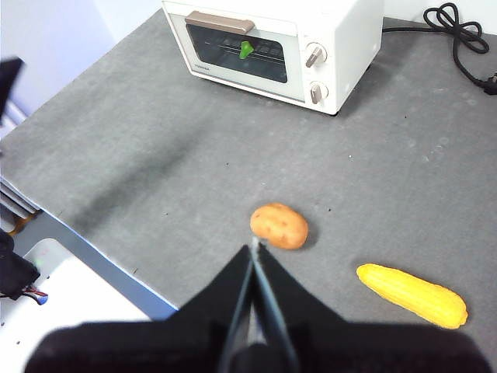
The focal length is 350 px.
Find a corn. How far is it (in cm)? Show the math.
Position in the image: (436, 303)
Edge pixels: (405, 308), (418, 278)
Size in pixels = √((418 - 405)² + (308 - 278)²) = 33 px
Real size ≈ 4.1 cm
Distance = focal length · real size / size in pixels = 350 · 4.1 / 33 = 43.5 cm
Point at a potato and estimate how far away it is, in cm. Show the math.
Position in the image: (275, 221)
Edge pixels: (255, 210), (305, 240)
Size in pixels = √((305 - 255)² + (240 - 210)²) = 58 px
Real size ≈ 8.7 cm
Distance = focal length · real size / size in pixels = 350 · 8.7 / 58 = 52.5 cm
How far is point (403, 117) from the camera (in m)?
0.641
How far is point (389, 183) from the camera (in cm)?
57.0
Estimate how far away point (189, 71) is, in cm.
84.2
